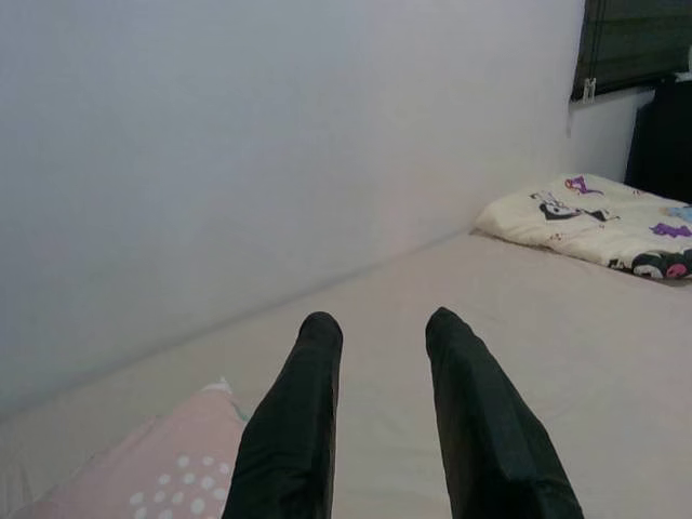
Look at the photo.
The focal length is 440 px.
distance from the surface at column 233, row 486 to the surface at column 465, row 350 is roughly 2 inches
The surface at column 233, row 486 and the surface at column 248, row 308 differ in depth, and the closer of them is the surface at column 233, row 486.
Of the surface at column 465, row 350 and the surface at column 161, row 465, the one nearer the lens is the surface at column 465, row 350.
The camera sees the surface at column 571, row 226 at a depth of 47 inches.
